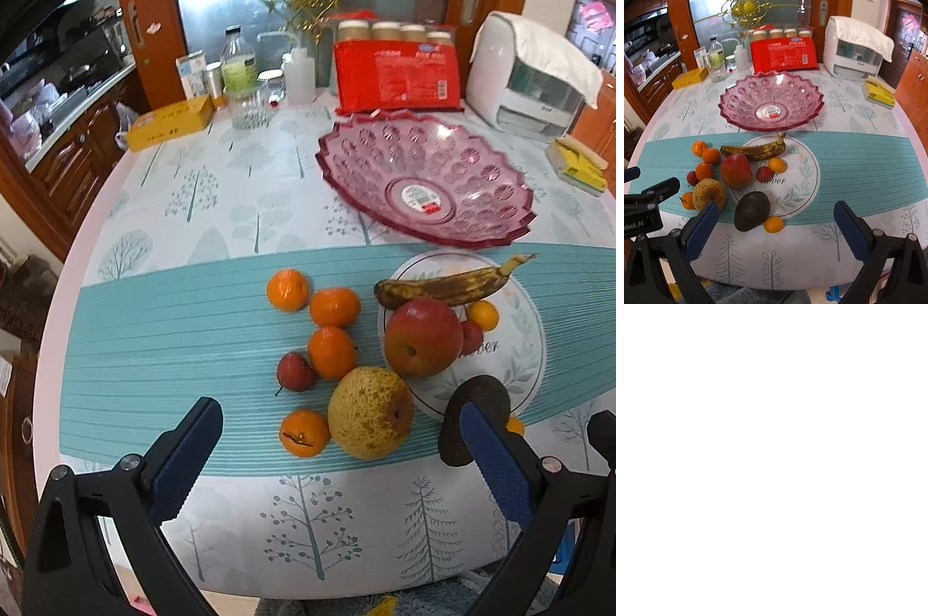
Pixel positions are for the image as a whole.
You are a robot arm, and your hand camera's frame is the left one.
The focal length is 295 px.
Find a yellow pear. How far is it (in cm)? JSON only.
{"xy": [371, 413], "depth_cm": 19.4}
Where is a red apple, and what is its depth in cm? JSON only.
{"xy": [424, 337], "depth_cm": 22.1}
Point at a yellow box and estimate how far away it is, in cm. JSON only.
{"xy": [170, 122], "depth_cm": 41.5}
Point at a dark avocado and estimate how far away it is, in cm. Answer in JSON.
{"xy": [485, 390], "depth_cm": 21.5}
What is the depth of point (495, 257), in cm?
33.0
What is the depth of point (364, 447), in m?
0.195
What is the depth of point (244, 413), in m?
0.248
